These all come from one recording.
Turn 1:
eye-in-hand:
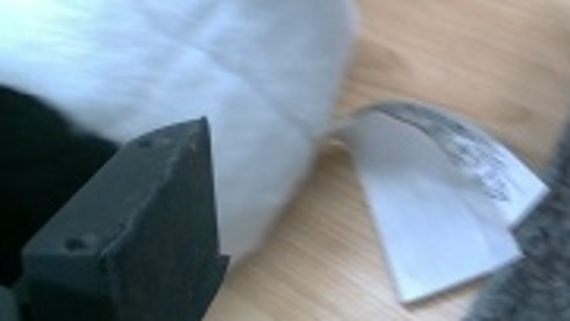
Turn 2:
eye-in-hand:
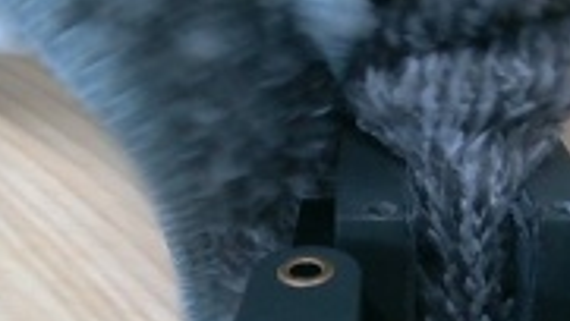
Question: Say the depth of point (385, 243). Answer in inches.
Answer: 3.0

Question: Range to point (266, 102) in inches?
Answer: 4.1

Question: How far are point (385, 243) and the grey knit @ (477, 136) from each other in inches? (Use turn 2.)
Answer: 0.7

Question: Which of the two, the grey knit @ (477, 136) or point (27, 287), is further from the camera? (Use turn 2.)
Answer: point (27, 287)

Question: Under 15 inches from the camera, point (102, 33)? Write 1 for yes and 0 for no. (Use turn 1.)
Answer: 1

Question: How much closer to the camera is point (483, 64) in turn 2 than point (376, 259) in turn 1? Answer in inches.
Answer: 4.7

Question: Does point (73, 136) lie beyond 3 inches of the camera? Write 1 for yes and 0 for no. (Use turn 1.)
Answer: 1

